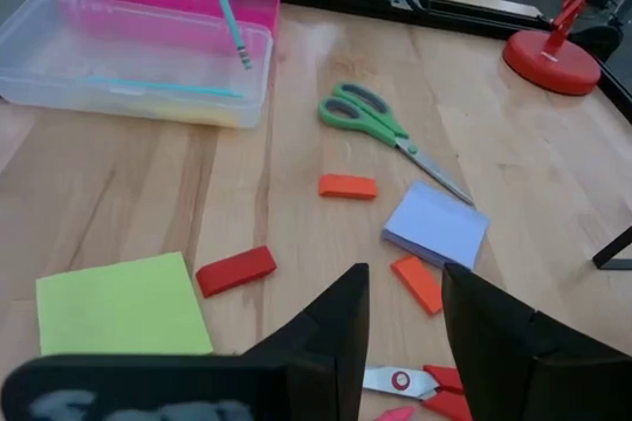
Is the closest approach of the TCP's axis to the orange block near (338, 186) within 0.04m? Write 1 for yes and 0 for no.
0
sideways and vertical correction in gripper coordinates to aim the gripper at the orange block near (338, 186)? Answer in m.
0.035 to the left and 0.036 down
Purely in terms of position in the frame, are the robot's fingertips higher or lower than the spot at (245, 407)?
higher
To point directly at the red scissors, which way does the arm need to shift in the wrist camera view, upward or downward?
down
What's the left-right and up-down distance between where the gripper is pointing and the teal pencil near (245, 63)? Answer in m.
0.142 to the left and 0.064 up
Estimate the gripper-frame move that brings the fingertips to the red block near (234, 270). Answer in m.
0.100 to the left, 0.069 down and 0.128 forward
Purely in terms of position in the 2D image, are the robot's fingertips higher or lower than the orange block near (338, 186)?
lower
